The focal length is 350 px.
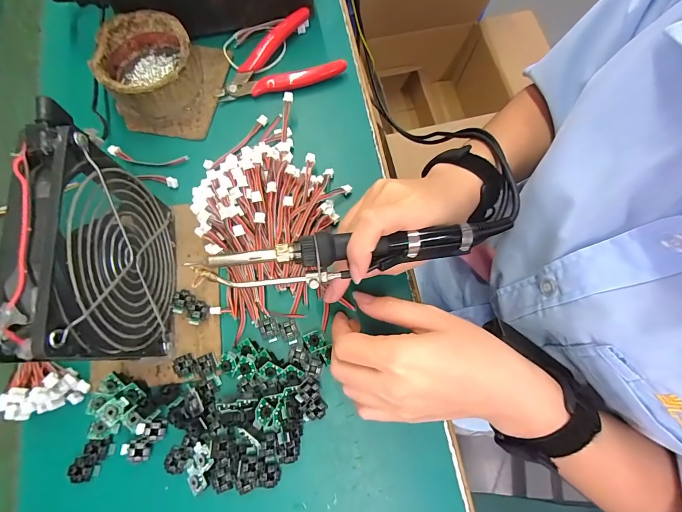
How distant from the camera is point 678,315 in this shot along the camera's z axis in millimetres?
173

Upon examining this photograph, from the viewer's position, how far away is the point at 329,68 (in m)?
0.33

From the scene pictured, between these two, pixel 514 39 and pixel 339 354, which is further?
pixel 514 39

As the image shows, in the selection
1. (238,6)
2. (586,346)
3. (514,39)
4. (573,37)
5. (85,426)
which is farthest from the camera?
(514,39)

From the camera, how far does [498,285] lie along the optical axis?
0.30m

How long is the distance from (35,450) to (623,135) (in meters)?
0.44

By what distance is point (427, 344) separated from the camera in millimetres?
210

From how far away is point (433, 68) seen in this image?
3.910 ft

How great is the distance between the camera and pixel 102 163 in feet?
0.68

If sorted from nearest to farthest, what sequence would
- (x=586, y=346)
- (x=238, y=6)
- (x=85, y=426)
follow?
1. (x=586, y=346)
2. (x=85, y=426)
3. (x=238, y=6)

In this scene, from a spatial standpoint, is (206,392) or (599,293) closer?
(599,293)

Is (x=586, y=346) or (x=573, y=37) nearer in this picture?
(x=586, y=346)

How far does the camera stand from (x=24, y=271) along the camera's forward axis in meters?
0.16

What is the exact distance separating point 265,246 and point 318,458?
0.16 meters

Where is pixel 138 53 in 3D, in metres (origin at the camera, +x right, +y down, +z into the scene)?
(-0.198, -0.198, 0.339)

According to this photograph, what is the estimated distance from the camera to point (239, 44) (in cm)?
35.1

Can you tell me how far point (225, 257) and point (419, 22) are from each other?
108.5cm

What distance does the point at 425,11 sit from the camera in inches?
38.20

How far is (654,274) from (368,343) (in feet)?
0.54

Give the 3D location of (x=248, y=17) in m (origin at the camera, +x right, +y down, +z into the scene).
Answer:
(-0.092, -0.237, 0.344)

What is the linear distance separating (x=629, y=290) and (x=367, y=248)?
0.493ft

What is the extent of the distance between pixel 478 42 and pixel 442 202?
44.27 inches

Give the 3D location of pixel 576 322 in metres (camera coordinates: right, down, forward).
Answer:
(0.149, 0.043, 0.220)
